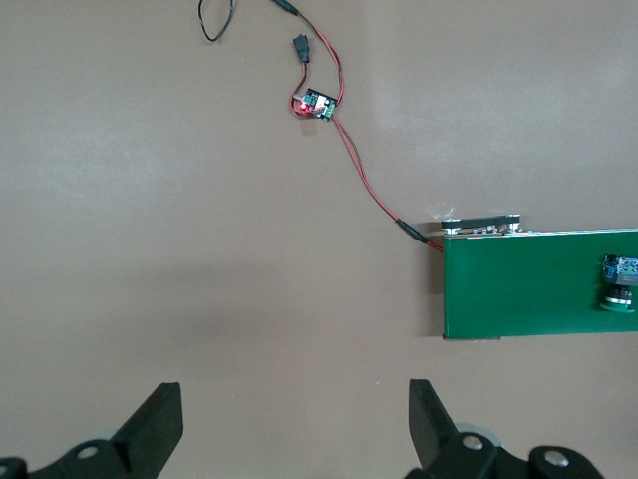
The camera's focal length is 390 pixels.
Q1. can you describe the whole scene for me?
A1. two black gripper fingers reach in from the bottom of the view over a plain greyish-beige surface. on the right there's a green box or panel with some small parts attached, partly cut off by the edge of the photo. red and black wires run from it up to a small circuit board and some dark connectors near the top.

Q2. How far into the scene is the spot at 142,346, counting from the camera?
A2. 66.0 centimetres

Q3. Tell me how far it is between the spot at 316,230 and the spot at 623,292.
A3. 45.3 centimetres

Q4. What depth would a depth sensor at the camera report for the spot at 414,292?
A4. 63.0 centimetres

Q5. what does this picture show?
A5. it's a view past a robot's black gripper fingers of a green boxy object wired to a small circuit board on a plain beige-grey surface.

Q6. Guess how far the point near 618,285 is from the lens.
A6. 54.4 centimetres

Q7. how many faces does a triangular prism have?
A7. five faces

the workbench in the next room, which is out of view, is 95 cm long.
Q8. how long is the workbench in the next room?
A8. the workbench is 95 cm long.

